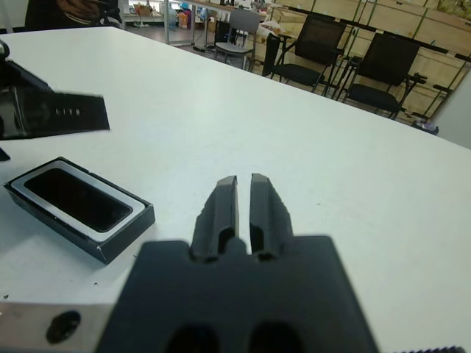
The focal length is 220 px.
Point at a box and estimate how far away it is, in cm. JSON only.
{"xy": [104, 244], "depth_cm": 14.3}
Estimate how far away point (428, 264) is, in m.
0.205
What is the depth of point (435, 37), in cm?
168.7
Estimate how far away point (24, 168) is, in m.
0.205
